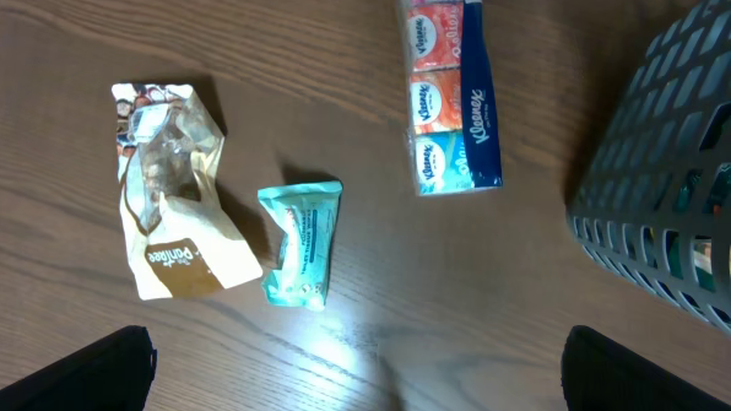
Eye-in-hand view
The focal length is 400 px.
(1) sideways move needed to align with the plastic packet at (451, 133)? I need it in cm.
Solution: right by 9.5 cm
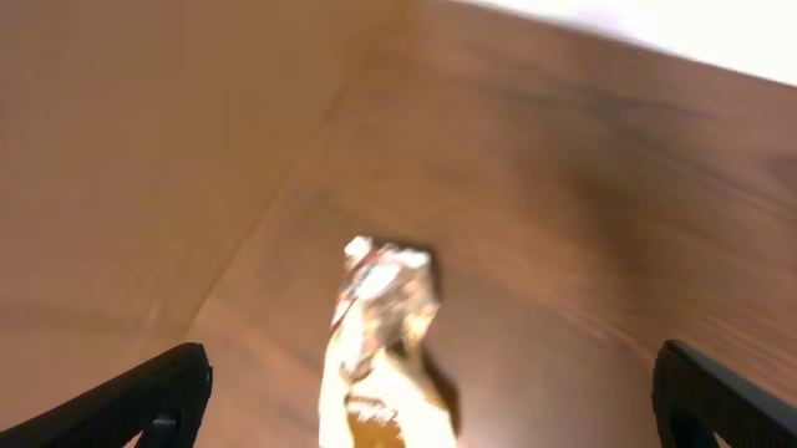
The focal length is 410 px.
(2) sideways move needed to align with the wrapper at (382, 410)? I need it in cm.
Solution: left by 1.8 cm
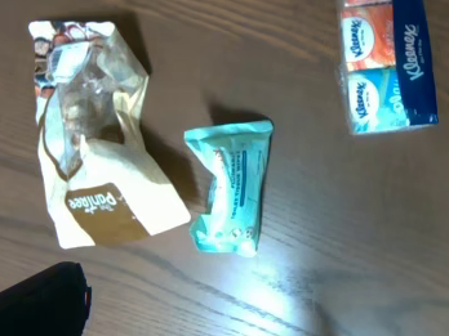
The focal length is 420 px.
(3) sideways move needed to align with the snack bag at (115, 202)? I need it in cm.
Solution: left by 15.4 cm
